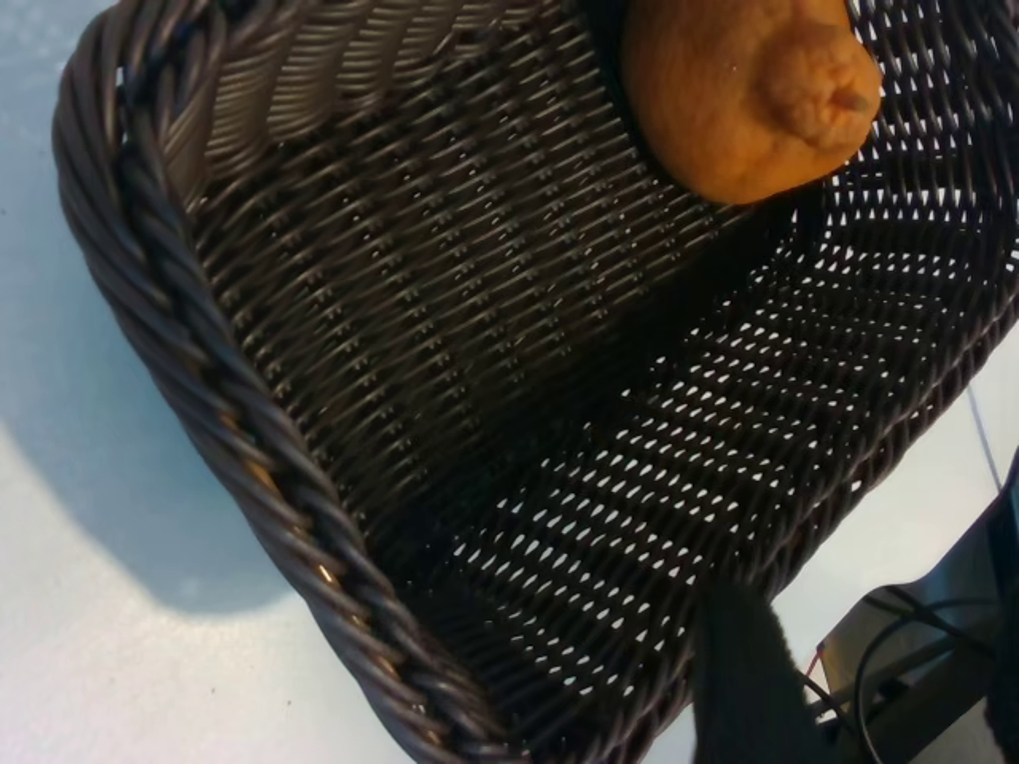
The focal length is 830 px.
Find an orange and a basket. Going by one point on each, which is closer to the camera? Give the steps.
Orange: pixel (742, 88), depth: about 22.8 cm
Basket: pixel (174, 301), depth: about 14.1 cm
Comparison: 14.1 < 22.8
Closer: basket
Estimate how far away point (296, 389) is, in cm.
22.0
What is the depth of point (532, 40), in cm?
24.0
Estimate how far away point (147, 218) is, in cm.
13.8
